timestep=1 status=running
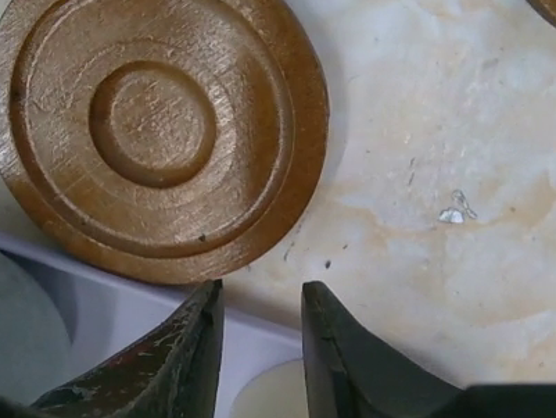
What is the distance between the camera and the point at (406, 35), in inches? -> The camera sees the point at (406, 35) at a depth of 6.5 inches.
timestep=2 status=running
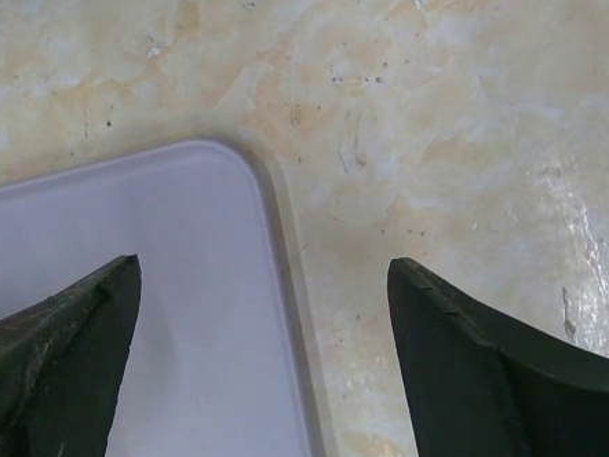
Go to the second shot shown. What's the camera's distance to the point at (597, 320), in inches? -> The point at (597, 320) is at a depth of 9.5 inches.
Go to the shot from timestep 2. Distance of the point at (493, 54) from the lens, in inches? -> Along the camera's viewing axis, the point at (493, 54) is 9.6 inches out.
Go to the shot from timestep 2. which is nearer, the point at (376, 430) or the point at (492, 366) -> Weighing the point at (376, 430) against the point at (492, 366) for camera distance, the nearer is the point at (492, 366).
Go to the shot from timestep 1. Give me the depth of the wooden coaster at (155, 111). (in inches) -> The range from the camera to the wooden coaster at (155, 111) is 6.8 inches.
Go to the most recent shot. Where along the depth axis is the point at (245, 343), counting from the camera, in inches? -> Relative to the camera, the point at (245, 343) sits at a depth of 10.8 inches.
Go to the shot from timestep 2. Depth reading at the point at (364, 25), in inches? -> The point at (364, 25) sits 10.1 inches from the camera.
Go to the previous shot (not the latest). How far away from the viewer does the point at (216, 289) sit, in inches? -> From the lens, the point at (216, 289) is about 5.3 inches away.
